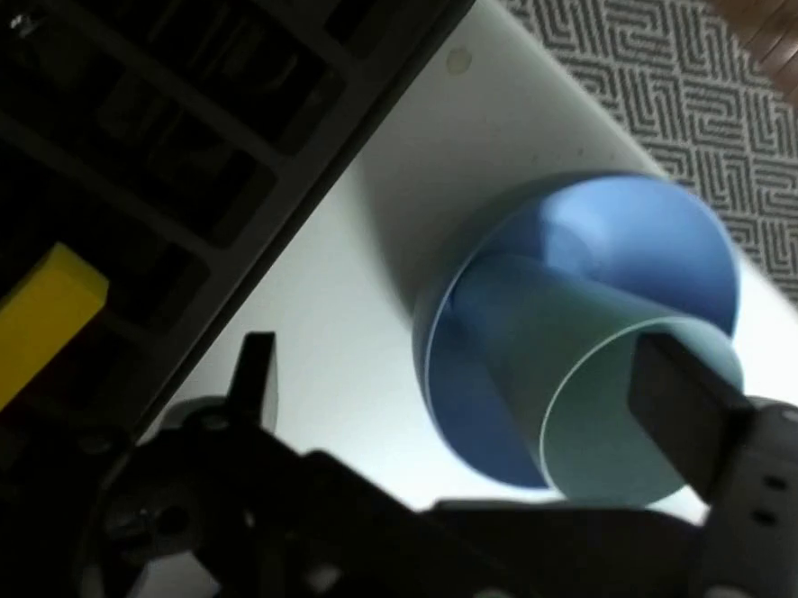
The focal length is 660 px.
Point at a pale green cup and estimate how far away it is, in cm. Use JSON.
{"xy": [526, 328], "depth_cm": 27.8}
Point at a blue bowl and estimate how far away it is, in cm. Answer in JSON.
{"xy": [670, 238], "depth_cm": 32.9}
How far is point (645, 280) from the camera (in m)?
0.36
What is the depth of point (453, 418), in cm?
33.4
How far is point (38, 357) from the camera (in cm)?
25.8
